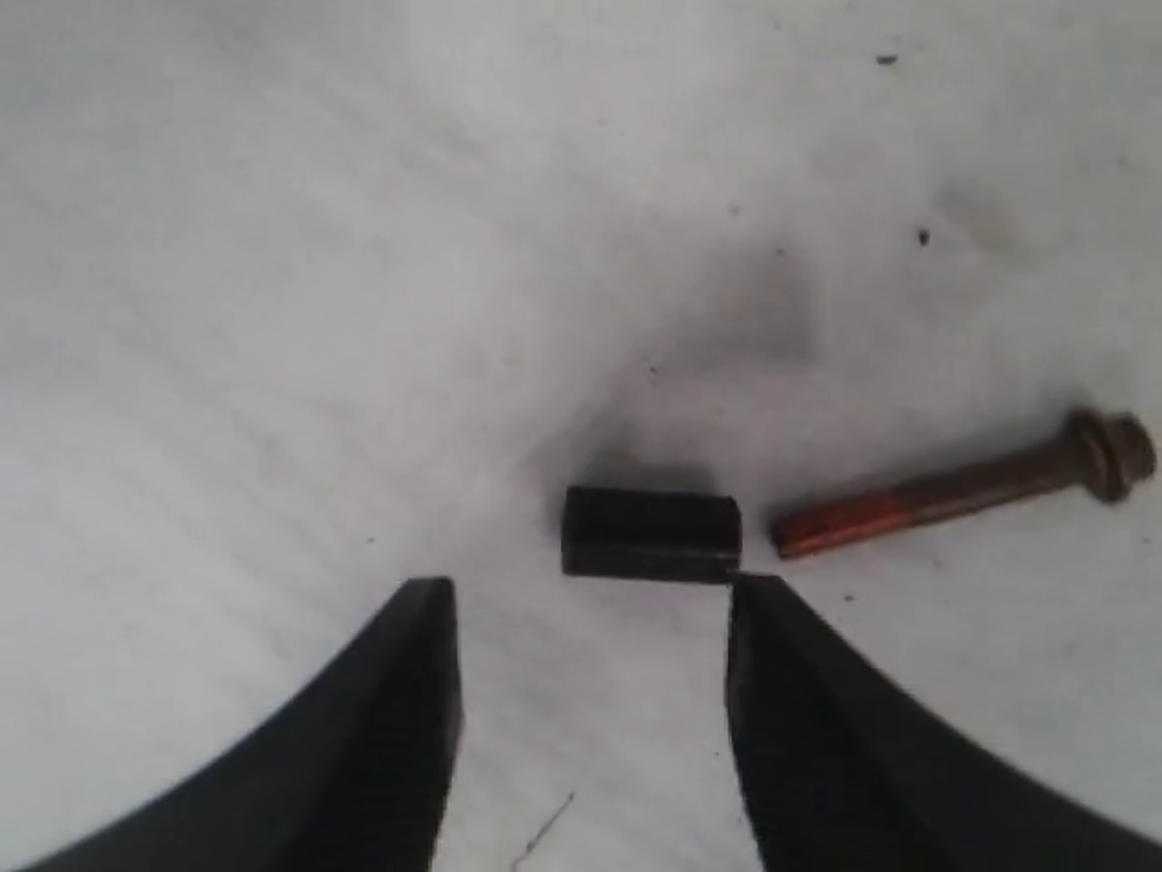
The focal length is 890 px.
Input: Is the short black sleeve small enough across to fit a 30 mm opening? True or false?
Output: true
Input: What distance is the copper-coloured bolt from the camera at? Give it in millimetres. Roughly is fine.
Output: 186
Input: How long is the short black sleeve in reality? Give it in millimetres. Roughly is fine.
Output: 35
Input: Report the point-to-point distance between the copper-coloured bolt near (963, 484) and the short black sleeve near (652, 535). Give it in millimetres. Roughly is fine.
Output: 67
